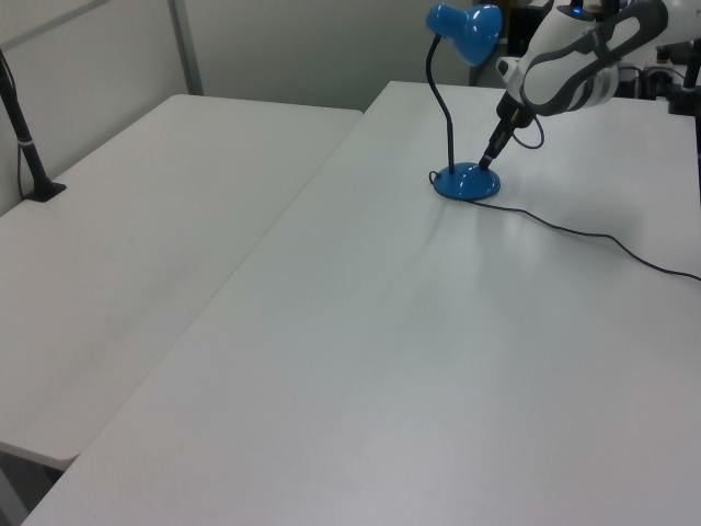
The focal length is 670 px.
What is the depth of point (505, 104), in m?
1.278
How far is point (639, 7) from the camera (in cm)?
96.7
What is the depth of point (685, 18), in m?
0.948
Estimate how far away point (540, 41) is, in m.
1.171
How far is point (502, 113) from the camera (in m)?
1.288
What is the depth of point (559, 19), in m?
1.137
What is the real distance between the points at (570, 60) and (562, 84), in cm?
3.8
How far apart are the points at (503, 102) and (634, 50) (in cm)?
31.2
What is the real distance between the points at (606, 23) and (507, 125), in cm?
31.2
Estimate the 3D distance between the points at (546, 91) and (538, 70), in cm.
3.7
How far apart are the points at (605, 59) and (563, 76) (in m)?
0.069
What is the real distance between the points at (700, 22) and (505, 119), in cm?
39.8
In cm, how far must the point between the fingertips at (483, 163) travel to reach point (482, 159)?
1.7
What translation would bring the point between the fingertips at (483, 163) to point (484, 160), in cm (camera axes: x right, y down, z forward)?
-0.2, -0.3, -2.3
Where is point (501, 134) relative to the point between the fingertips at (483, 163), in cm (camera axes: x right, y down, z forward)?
1.4, -4.3, -10.3
